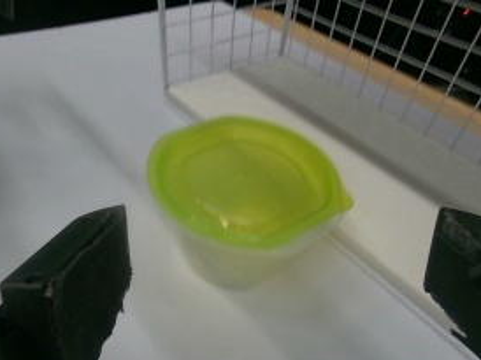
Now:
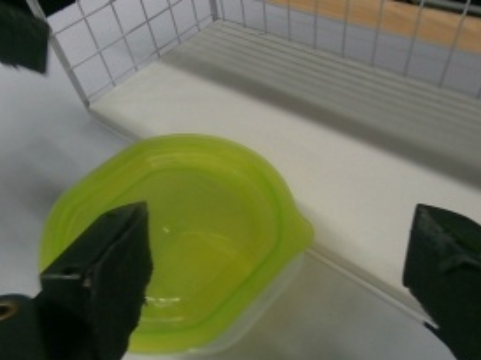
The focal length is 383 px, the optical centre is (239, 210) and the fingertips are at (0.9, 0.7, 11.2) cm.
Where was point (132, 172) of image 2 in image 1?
[218, 134]
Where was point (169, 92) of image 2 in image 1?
[237, 96]
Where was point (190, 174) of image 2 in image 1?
[261, 148]
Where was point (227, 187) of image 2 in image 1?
[289, 163]
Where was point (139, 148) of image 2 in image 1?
[226, 120]
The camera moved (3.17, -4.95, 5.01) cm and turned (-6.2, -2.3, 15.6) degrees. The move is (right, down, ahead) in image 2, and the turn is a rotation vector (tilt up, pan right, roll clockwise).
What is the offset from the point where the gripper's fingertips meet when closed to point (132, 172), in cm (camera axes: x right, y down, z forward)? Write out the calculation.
Same point in image 1: (218, 134)
Lens distortion: small
Corrected for the turn = (218, 134) rotated by (6.2, 2.3, -15.6) degrees = (207, 97)
Shift in x = 207 - 132 = 75 px
Pixels from centre = 207 - 239 = -32 px
Depth = (focal length * move right - pixels from centre * move ahead) / shift = (383 * 3.17 - (-32) * 5.01) / 75 = (1214.11 - (-160.32)) / 75 = 1374.43 / 75 = 18.3 cm
Right of the camera = (x - centre x) * depth / focal length = (132 - 239) * 18.3 / 383 = -5.1 cm
Down from the camera = (y - centre y) * depth / focal length = (172 - 210) * 18.3 / 383 = -1.8 cm
Offset = (right, down, depth) - fingertips = (-5.1, -1.8, 18.3) - (0.9, 0.7, 11.2) = (-6.0, -2.5, 7.1) cm
Between the fingers? no
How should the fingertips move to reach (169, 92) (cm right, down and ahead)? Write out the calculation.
Same point in image 1: (237, 96)
Lens distortion: small
Corrected for the turn = (237, 96) rotated by (6.2, 2.3, -15.6) degrees = (215, 53)
Shift in x = 215 - 169 = 46 px
Pixels from centre = 215 - 239 = -24 px
Depth = (focal length * move right - pixels from centre * move ahead) / shift = (383 * 3.17 - (-24) * 5.01) / 46 = (1214.11 - (-120.24)) / 46 = 1334.35 / 46 = 29.0 cm
Right of the camera = (x - centre x) * depth / focal length = (169 - 239) * 29.0 / 383 = -5.3 cm
Down from the camera = (y - centre y) * depth / focal length = (92 - 210) * 29.0 / 383 = -8.9 cm
Offset = (right, down, depth) - fingertips = (-5.3, -8.9, 29.0) - (0.9, 0.7, 11.2) = (-6.2, -9.6, 17.8) cm
Between the fingers? no
